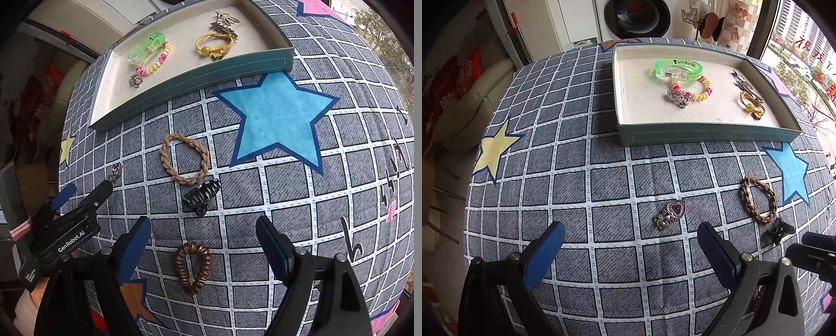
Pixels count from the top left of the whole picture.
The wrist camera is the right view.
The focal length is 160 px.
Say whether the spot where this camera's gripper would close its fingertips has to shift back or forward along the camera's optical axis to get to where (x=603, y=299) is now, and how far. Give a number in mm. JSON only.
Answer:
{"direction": "back", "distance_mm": 19}

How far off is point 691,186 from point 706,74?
8.29 inches

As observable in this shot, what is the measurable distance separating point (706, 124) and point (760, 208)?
0.365 feet

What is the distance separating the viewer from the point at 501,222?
0.141 metres

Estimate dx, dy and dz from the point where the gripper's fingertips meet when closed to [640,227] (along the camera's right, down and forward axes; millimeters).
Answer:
(9, 10, 5)

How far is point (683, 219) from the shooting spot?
13.6 cm

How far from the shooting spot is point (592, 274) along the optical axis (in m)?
0.122

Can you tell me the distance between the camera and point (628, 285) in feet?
0.383

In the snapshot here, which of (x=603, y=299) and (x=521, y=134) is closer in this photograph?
(x=603, y=299)

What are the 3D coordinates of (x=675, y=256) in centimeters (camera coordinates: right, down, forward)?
(3.9, 7.0, 12.4)

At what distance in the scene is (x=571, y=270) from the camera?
12.3cm

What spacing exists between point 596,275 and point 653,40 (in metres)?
0.454

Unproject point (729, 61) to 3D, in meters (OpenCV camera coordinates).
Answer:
(0.211, -0.246, 0.226)

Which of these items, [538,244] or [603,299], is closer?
[538,244]

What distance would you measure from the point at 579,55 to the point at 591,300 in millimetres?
426

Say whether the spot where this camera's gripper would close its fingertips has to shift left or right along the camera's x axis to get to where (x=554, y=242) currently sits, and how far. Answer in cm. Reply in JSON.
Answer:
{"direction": "left", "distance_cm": 4.8}

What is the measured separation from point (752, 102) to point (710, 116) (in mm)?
111

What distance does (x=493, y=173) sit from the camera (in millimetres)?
168

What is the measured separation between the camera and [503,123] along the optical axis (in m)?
0.205

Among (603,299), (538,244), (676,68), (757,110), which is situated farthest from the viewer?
(676,68)

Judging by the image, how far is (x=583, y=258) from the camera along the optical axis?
5.02 inches

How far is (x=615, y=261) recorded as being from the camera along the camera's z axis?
0.126 metres

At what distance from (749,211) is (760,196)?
1.02 inches

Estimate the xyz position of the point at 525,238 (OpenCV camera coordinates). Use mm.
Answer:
(-113, 66, 135)

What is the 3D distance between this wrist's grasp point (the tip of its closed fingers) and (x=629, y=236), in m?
0.018

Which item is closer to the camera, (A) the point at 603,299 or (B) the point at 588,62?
(A) the point at 603,299

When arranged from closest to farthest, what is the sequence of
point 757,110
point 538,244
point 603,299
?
point 538,244 → point 603,299 → point 757,110
